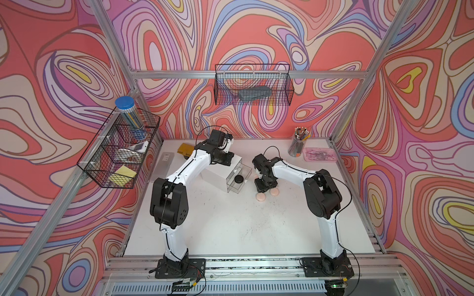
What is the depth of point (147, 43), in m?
0.817
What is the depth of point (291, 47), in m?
0.847
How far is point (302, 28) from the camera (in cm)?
79.0
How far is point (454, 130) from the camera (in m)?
0.557
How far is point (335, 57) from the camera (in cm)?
86.8
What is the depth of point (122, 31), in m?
0.776
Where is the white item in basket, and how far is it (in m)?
(141, 147), 0.742 m
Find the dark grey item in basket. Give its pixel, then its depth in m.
(252, 92), 0.896 m
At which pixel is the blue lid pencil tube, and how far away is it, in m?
(126, 105), 0.711 m
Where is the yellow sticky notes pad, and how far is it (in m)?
(123, 175), 0.640 m
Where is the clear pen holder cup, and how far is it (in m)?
(297, 149), 1.101 m
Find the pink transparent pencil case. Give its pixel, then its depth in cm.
(311, 154), 113.9 cm
